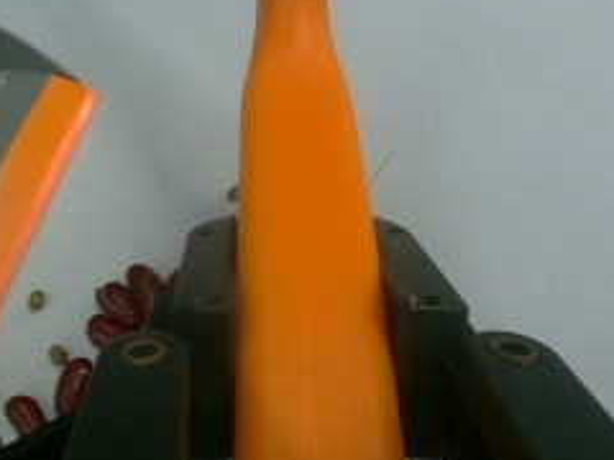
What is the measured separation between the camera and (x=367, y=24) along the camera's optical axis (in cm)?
22.7

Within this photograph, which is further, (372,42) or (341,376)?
(372,42)

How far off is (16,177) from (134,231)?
39 mm

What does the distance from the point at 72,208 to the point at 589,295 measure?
0.516 feet

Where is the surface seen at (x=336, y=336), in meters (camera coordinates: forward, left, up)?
(0.081, -0.004, -0.015)

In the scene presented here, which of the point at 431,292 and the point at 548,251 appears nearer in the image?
the point at 431,292

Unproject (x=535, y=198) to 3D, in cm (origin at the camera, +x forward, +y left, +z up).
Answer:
(19.2, -7.5, 1.1)

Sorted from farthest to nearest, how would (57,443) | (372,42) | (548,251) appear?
1. (372,42)
2. (548,251)
3. (57,443)

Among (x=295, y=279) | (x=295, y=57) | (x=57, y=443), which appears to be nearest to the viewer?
(x=57, y=443)

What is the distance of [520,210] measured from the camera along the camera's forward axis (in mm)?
188

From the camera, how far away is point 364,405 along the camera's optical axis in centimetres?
7.5

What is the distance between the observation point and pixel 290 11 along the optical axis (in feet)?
0.413

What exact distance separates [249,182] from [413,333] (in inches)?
1.58

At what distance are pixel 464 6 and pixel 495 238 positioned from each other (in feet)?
0.378

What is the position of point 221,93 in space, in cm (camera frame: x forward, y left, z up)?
(19.5, 3.1, 4.9)

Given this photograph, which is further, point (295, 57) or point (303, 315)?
point (295, 57)

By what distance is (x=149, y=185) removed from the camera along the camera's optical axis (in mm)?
170

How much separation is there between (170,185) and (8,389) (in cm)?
7.4

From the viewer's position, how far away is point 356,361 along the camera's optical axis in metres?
0.079

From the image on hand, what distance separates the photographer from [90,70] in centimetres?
19.2

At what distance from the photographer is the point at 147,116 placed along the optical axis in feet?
0.605

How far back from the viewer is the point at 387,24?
0.229 metres
